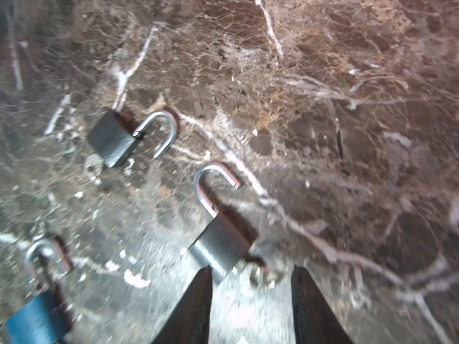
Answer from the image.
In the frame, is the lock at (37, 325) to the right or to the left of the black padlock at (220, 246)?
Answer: left
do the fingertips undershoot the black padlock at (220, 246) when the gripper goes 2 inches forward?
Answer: no
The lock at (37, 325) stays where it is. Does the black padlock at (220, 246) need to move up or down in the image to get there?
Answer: down
